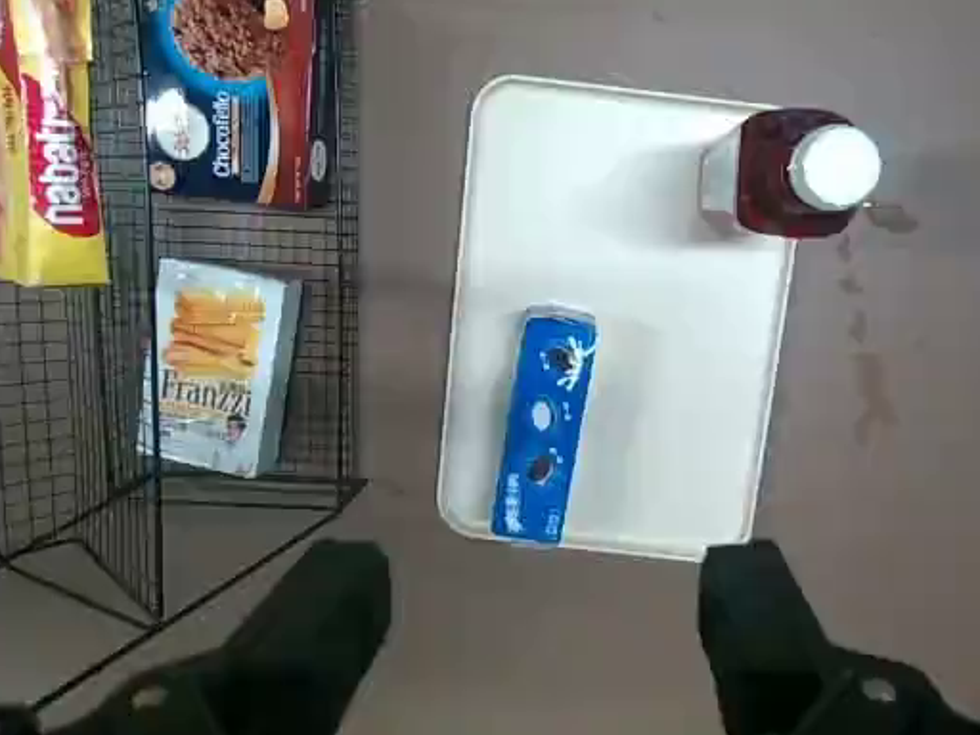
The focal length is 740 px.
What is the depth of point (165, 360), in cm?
56.3
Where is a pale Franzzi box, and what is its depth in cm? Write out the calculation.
Location: (228, 322)
Edges: (204, 467), (232, 268)
Span in the image = sqrt((232 - 204)**2 + (467 - 268)**2) = 201 px
Real span ~ 15.7 cm
Distance = focal length * real span / span in the image = 740 * 15.7 / 201 = 57.8 cm
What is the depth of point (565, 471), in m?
0.56
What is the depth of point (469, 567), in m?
0.64
